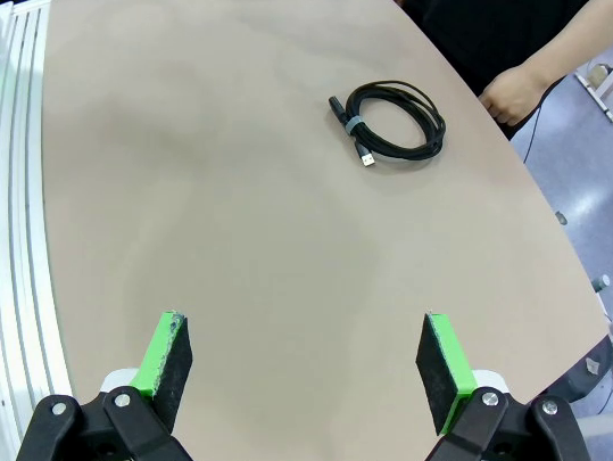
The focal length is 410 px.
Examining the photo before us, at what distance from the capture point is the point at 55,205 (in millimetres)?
365

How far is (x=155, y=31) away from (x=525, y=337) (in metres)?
0.623

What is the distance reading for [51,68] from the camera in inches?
17.78

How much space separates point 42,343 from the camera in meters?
0.424

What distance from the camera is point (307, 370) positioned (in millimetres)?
344

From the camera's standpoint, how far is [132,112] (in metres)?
0.438

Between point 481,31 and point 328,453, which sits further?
point 481,31

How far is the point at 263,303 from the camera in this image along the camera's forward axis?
1.196ft

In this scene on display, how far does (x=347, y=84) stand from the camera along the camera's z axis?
0.526m

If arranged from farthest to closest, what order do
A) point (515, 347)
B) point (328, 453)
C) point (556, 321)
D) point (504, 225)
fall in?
1. point (504, 225)
2. point (556, 321)
3. point (515, 347)
4. point (328, 453)

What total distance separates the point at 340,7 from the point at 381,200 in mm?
392

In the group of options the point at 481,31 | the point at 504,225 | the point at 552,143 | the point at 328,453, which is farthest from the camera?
the point at 552,143

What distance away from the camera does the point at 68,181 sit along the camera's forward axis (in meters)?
0.381

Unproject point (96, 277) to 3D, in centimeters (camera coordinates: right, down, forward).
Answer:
(-19.3, 4.1, 34.2)

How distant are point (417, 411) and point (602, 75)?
340.8 cm

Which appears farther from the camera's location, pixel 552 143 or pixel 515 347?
pixel 552 143

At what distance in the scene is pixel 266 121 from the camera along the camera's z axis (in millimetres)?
467

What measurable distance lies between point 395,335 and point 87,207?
0.328 m

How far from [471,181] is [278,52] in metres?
0.310

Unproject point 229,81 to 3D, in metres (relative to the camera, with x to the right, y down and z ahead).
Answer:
(-0.096, -0.188, 0.489)

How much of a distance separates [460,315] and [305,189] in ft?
0.686

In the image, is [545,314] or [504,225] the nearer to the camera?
[545,314]

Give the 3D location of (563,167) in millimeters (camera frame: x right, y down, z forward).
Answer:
(1447, -365, 1985)
